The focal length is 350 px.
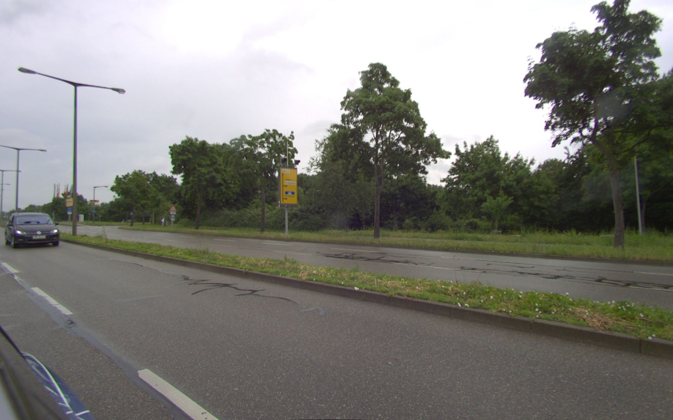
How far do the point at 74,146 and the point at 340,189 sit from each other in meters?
22.6

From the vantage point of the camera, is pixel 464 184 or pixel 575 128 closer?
pixel 575 128

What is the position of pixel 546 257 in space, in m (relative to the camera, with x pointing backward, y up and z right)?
(-14.51, -1.95, 8.94)

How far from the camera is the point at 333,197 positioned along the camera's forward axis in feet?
115

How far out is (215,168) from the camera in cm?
3778

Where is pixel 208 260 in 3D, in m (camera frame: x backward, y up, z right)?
(-9.78, -1.41, -3.43)

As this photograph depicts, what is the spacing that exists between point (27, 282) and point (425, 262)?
10.7 m

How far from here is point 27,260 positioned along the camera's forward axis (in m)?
12.1

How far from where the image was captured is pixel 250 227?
4103cm

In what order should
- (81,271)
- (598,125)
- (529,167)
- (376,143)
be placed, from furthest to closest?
(529,167), (376,143), (598,125), (81,271)

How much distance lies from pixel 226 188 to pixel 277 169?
7728mm

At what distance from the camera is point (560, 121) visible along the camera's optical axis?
14.2 metres

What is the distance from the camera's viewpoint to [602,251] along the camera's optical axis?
13687 mm

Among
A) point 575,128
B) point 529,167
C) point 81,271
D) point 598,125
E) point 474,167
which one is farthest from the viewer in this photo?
point 474,167

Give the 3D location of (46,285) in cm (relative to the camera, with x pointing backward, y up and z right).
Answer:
(-758, -161, -616)

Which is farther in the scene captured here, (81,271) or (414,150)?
(414,150)

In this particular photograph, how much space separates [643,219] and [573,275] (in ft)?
107

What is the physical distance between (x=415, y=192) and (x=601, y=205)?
17.7 metres

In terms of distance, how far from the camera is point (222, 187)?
3694 cm

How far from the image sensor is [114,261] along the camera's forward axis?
1166cm

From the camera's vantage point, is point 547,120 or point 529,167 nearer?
point 547,120

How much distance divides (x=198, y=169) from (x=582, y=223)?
1585 inches

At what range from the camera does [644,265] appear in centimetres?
1218
